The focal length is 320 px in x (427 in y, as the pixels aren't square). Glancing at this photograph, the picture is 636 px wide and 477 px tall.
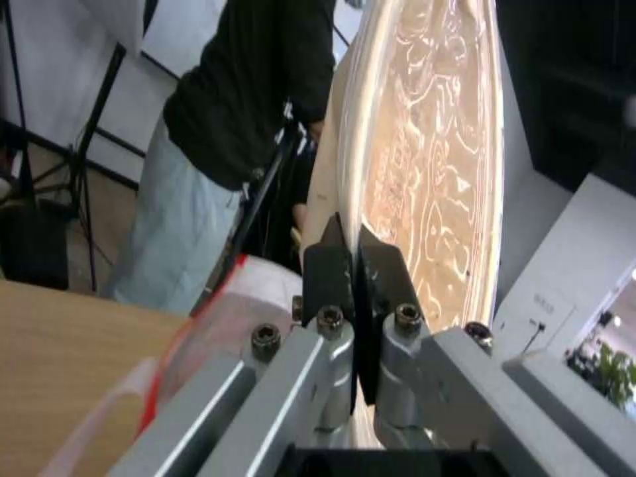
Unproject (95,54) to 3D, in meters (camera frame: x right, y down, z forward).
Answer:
(-1.522, -0.950, 2.151)

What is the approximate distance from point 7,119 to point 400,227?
265.0 cm

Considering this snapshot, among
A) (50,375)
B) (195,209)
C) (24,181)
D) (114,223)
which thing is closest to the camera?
(50,375)

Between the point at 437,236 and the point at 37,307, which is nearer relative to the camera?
the point at 437,236

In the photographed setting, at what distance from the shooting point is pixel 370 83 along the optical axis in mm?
128

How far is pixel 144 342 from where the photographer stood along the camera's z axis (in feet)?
1.731

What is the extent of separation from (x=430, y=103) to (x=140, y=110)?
260.3 cm

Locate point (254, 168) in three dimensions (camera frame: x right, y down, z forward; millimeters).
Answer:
(-204, -171, 1015)

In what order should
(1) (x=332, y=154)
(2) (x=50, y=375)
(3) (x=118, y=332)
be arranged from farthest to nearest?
(3) (x=118, y=332) → (2) (x=50, y=375) → (1) (x=332, y=154)

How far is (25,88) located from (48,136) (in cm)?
24.7

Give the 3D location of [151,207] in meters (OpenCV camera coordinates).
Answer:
(-0.492, -0.074, 0.937)

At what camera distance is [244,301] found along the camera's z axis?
249 millimetres

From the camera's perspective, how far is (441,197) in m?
0.192

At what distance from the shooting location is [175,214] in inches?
36.55

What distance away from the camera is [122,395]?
0.430 metres

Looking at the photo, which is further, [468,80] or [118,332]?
[118,332]

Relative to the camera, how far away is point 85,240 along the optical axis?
69.73 inches

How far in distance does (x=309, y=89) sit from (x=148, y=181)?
20.18 inches

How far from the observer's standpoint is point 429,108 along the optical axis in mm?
188

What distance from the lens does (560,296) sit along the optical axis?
4.394 meters

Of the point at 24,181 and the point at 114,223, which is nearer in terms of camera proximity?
the point at 24,181

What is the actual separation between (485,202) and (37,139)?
9.148 ft

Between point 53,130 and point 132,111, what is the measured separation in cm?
52.4
